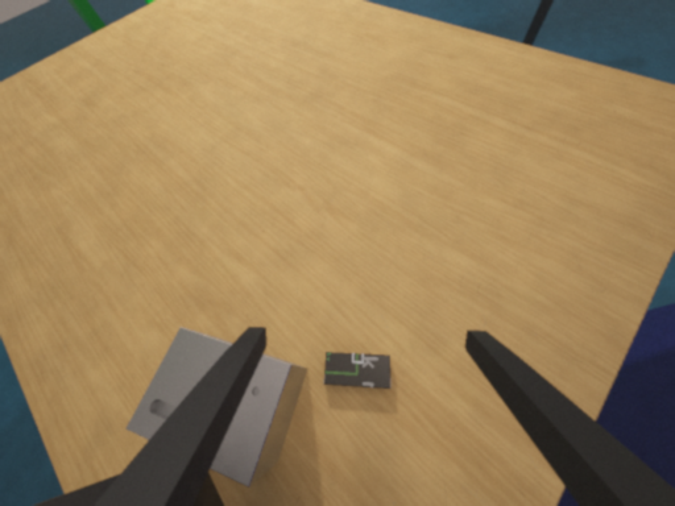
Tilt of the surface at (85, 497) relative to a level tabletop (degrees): 90
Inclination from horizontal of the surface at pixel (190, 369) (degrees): 0
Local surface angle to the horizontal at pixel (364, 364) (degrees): 0
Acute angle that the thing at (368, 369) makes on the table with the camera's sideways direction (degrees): 3
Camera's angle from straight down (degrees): 27
